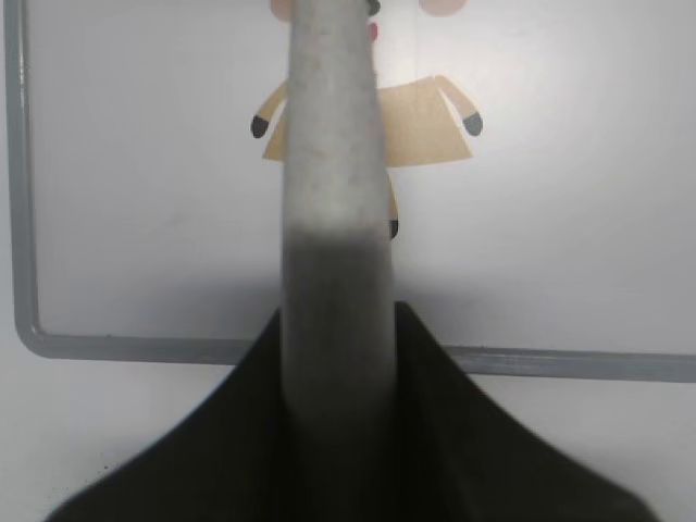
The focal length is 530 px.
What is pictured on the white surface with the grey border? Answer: It shows a cartoon figure in a tan outfit with dark ends on its arms and leg.
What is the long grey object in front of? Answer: It is in front of the printed cartoon character, partly hiding it.
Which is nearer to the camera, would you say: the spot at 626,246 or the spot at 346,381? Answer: The spot at 346,381
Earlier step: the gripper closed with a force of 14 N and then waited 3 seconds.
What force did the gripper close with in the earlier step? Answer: The gripper closed with a force of 14 N.
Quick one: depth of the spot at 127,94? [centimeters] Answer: About 16.4cm
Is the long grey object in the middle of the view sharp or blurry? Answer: Blurry
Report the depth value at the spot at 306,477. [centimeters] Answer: About 8.9cm
